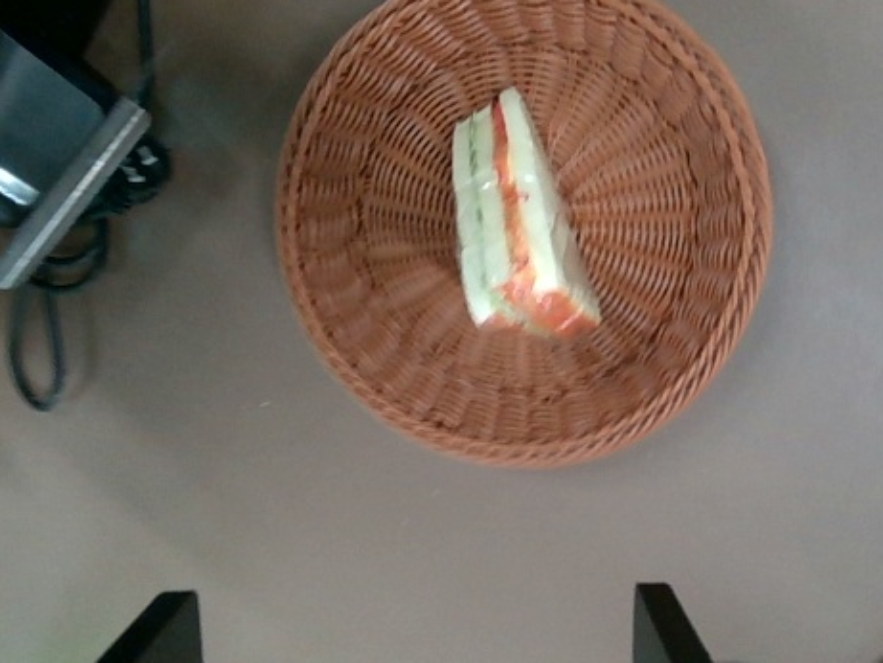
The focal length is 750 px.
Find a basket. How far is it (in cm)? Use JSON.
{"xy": [675, 98], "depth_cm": 43.0}
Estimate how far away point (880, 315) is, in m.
0.470
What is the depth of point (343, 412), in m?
0.535
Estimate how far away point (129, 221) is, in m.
0.523
